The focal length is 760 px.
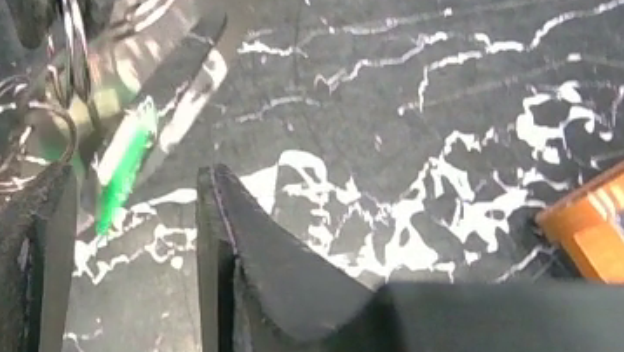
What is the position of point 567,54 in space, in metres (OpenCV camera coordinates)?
(0.118, -0.058, 0.377)

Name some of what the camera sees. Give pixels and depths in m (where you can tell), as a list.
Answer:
- keyring [135,53]
- orange rack [590,218]: 0.312 m
- green key [124,161]

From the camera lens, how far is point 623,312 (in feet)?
0.122

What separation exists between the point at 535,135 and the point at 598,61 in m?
0.055

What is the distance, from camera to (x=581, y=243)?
1.049 feet

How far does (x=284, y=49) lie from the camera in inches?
13.24

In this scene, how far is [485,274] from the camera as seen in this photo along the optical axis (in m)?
0.333

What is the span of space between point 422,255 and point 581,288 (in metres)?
0.292

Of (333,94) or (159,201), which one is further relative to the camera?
(333,94)

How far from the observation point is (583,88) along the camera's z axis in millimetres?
374

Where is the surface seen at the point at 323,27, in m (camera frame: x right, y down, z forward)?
(0.004, -0.068, 0.345)

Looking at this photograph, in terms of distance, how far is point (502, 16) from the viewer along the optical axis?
37.4cm

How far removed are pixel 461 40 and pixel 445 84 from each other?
0.083 feet

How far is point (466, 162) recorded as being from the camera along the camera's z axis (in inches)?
13.59

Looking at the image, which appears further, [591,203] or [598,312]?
[591,203]

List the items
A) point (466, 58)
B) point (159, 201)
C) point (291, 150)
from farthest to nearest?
point (466, 58), point (291, 150), point (159, 201)

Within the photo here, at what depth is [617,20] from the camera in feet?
1.285

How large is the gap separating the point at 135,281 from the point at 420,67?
0.160m
